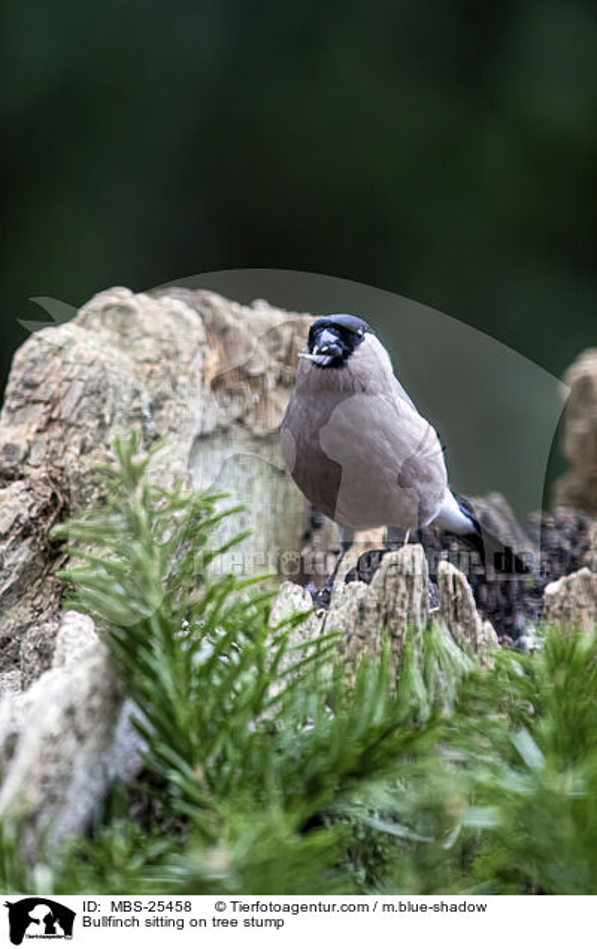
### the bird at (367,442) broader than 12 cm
nope

